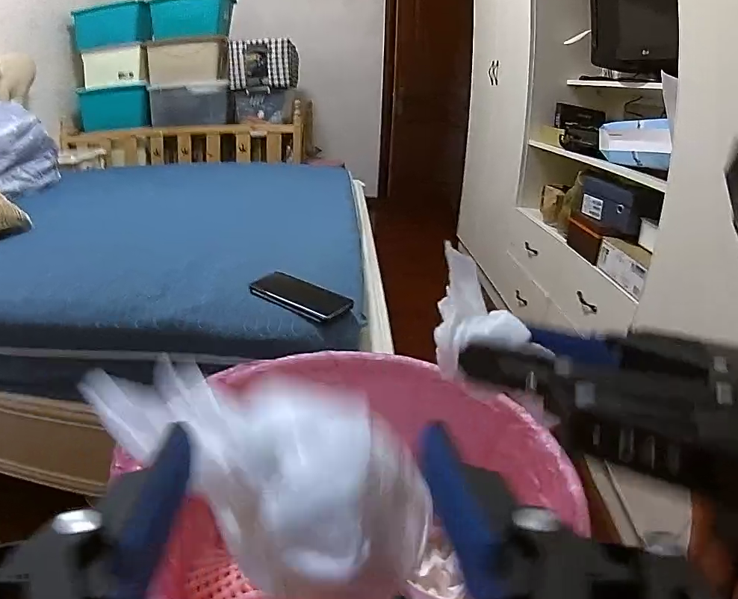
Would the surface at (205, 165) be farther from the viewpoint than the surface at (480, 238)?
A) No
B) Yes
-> A
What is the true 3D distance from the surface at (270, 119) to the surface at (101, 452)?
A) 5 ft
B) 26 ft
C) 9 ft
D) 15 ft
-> C
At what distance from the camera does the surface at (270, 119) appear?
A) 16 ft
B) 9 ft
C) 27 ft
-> B
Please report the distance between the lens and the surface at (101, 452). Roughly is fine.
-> 2 ft.
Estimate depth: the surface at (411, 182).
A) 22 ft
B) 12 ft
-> B
